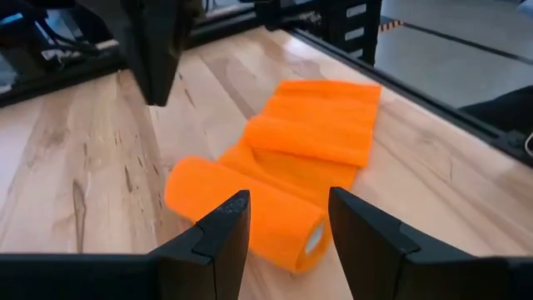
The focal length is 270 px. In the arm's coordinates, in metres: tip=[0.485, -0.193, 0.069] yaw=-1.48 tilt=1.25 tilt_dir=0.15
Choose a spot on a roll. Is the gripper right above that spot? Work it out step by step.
Roll: at (279, 219)
Where the gripper would land: (301, 249)
Gap right in the picture ≈ -0.010 m
Gap up in the picture ≈ 0.015 m
Picture right, in the arm's axes = (cos(yaw), sin(yaw)) = (cos(-1.48), sin(-1.48)) = (0.091, -0.996)
Picture up, in the arm's axes = (-sin(yaw), cos(yaw)) = (0.996, 0.091)
Move = gap right * picture right + gap up * picture up = -0.010 * (0.091, -0.996) + 0.015 * (0.996, 0.091) = (0.014, 0.011) m
Target = tip + move = (0.485, -0.193) + (0.014, 0.011) = (0.499, -0.182) m
Length of the move = sqrt(0.014^2 + 0.011^2) = 0.018 m
Lined up (within 0.02 m)? 0.018 < 0.02, so yes
